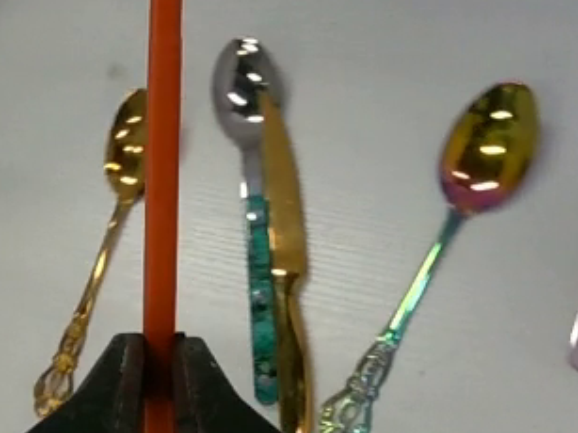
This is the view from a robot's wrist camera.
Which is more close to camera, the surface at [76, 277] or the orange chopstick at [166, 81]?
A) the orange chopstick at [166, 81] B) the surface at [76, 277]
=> A
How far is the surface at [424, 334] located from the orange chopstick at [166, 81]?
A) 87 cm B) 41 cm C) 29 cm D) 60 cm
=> C
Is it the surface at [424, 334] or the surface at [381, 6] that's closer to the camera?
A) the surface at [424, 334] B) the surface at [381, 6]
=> A
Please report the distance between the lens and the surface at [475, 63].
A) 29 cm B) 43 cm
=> B
